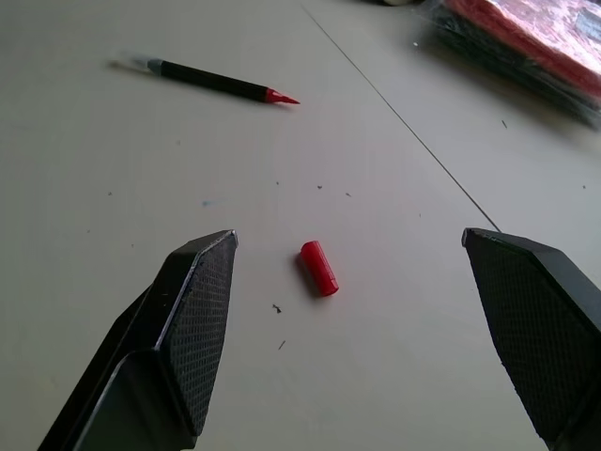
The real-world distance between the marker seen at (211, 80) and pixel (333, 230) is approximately 15.4 centimetres.
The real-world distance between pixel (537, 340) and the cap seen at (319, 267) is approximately 13.5 centimetres.
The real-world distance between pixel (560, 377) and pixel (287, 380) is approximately 12.6 centimetres.
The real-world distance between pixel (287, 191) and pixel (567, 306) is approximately 19.4 centimetres.
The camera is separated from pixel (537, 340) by 7.0 centimetres.
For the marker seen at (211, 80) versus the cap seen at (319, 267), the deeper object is the marker.
